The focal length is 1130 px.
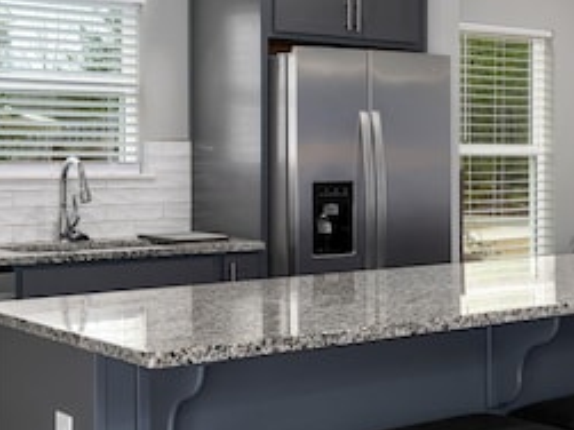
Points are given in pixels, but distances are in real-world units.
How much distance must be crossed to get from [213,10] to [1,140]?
114 centimetres

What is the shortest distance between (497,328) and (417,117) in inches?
92.7

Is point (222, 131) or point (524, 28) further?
point (524, 28)

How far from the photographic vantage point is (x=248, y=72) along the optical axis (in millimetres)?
4965

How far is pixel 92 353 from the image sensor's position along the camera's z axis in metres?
2.26

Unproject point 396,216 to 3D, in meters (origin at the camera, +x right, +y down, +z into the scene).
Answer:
(0.50, 0.00, 5.17)

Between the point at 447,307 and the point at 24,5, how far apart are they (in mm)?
2989

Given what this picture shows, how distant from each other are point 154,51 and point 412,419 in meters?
2.88

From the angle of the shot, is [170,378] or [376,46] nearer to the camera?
[170,378]

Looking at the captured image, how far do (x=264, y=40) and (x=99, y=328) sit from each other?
283 centimetres

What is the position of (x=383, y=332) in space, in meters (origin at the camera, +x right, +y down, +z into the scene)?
(0.20, 0.24, 2.33)

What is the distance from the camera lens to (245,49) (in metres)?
4.98

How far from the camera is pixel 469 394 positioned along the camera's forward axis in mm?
2973

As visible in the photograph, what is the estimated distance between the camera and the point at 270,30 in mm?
4919

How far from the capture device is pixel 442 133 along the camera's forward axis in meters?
5.32

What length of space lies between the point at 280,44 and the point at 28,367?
2810 millimetres

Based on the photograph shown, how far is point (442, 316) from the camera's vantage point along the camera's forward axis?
2.46 meters

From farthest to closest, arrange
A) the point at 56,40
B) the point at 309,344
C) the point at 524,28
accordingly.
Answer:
the point at 524,28 > the point at 56,40 > the point at 309,344

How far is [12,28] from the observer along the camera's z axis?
487 centimetres

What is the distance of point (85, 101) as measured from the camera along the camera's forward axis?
16.8 feet

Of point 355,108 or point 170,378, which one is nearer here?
point 170,378

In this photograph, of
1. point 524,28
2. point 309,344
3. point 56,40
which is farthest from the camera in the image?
point 524,28

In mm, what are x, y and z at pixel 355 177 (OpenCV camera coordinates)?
(306, -169, 5025)
